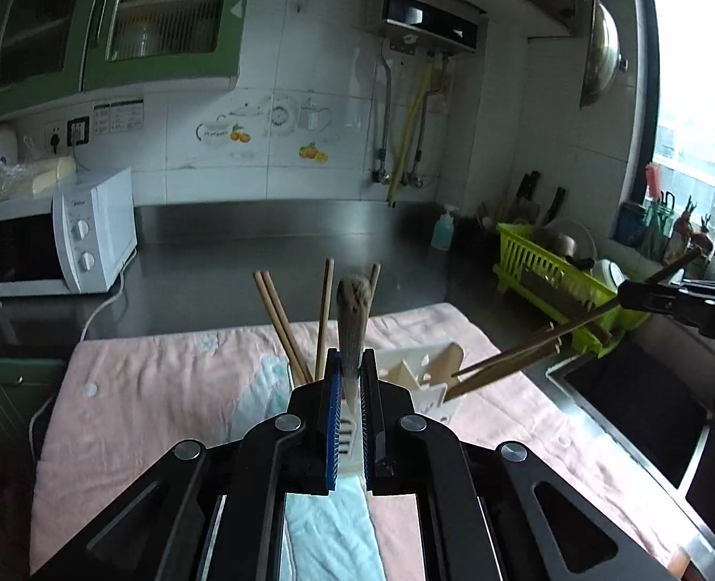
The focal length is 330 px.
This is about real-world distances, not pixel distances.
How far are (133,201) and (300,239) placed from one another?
574mm

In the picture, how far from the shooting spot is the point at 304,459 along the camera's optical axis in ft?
0.246

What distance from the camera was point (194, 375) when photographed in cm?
44.5

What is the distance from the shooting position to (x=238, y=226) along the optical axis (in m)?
0.987

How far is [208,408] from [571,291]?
30.34 inches

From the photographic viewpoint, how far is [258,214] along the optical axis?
3.265ft

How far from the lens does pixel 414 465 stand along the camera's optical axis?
73mm

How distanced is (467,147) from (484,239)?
0.335 m

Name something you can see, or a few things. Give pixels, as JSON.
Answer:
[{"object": "sink", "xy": [630, 410]}]

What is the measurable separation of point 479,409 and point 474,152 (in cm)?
89.6

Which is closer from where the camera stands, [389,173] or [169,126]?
[169,126]

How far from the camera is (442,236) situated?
3.625ft

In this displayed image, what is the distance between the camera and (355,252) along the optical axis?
999mm

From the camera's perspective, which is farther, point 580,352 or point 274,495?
point 580,352

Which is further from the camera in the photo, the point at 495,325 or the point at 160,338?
the point at 495,325

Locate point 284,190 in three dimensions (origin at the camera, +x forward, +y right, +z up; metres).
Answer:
(1.013, -0.238, 0.324)

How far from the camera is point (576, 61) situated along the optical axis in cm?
71.6

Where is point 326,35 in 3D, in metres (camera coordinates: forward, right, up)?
(0.791, -0.094, 0.795)
